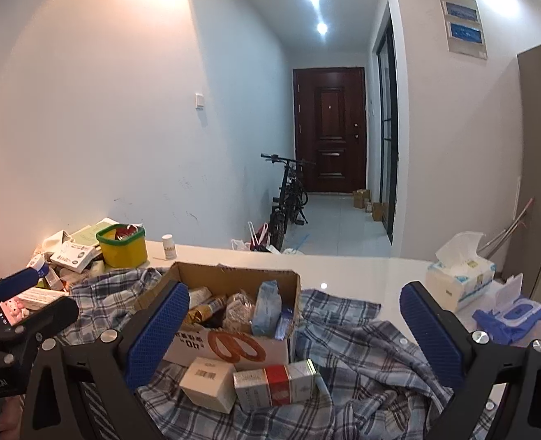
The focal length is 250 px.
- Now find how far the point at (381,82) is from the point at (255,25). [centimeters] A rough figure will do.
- Looks like 167 centimeters.
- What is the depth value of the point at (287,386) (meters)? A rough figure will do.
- Maybe 0.23 meters.
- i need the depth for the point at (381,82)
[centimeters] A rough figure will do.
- Its depth is about 257 centimeters.
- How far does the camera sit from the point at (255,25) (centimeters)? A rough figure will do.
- Approximately 201 centimeters.
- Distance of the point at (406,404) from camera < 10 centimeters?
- No
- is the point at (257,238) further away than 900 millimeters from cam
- Yes
